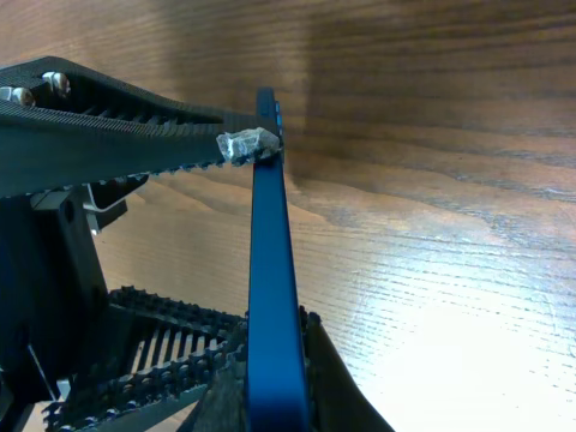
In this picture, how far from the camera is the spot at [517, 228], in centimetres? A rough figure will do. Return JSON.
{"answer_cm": 17}
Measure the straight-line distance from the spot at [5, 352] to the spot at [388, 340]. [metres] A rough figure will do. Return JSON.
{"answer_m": 0.17}
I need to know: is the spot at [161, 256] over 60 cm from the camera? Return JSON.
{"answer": false}
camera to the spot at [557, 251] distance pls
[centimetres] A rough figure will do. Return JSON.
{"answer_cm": 17}
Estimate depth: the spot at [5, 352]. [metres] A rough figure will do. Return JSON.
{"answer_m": 0.10}
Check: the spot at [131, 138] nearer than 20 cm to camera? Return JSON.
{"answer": true}
